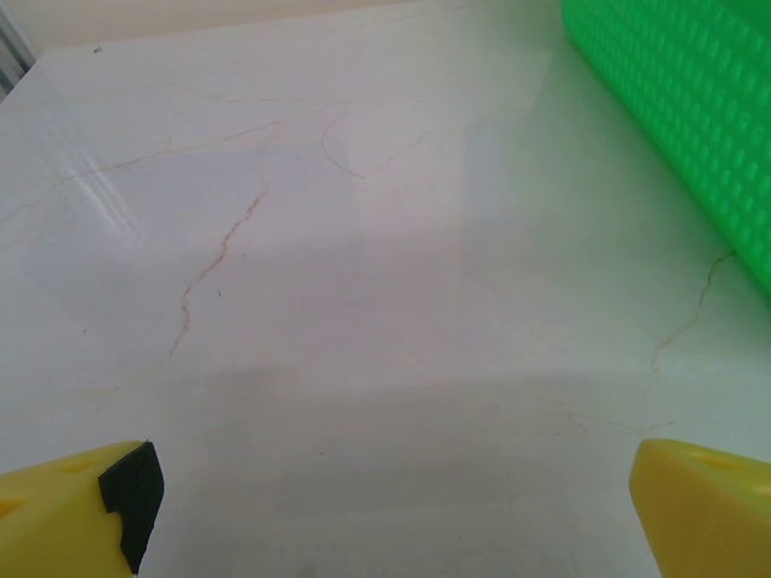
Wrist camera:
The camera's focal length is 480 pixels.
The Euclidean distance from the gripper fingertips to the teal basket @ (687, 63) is 19.1 cm.
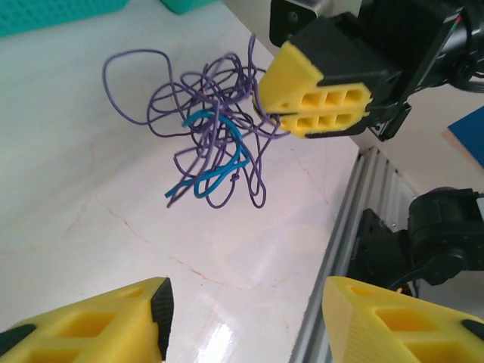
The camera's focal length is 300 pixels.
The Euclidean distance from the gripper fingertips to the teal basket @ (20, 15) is 29.6 cm.
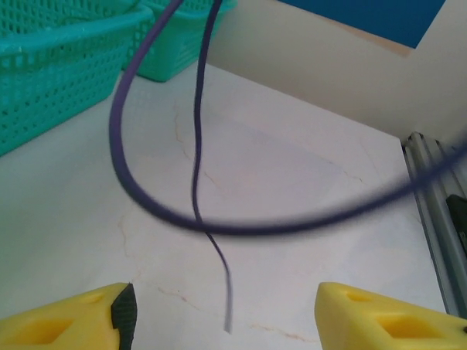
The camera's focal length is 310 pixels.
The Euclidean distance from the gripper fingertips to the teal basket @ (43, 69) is 22.8 cm.
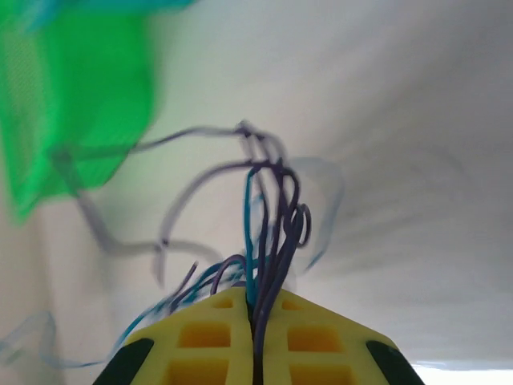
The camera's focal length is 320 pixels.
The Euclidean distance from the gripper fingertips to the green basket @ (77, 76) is 21.0 cm.
